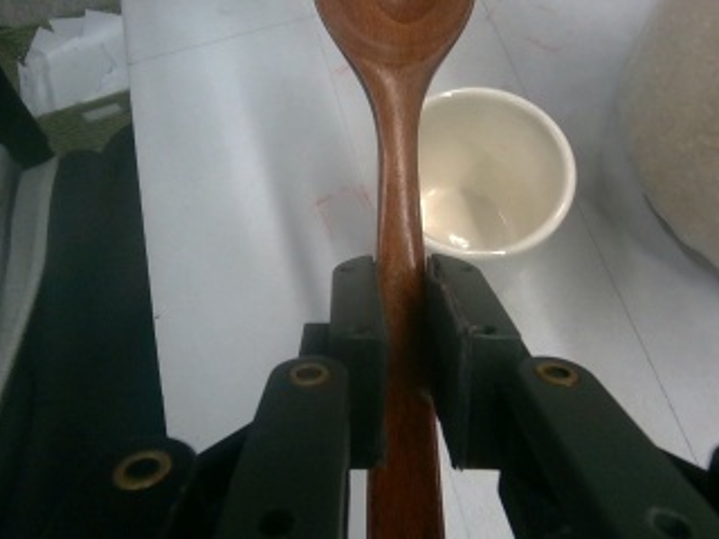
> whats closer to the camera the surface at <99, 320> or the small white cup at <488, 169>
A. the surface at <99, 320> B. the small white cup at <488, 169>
B. the small white cup at <488, 169>
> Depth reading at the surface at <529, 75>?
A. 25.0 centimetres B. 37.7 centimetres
A. 25.0 centimetres
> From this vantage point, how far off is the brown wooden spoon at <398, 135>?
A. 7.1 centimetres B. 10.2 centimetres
B. 10.2 centimetres
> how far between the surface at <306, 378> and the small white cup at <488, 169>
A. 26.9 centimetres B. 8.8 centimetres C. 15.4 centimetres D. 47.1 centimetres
C. 15.4 centimetres
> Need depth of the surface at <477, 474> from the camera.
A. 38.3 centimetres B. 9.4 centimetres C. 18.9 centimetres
C. 18.9 centimetres
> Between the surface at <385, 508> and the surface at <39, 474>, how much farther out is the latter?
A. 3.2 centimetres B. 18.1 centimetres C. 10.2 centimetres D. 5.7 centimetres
B. 18.1 centimetres
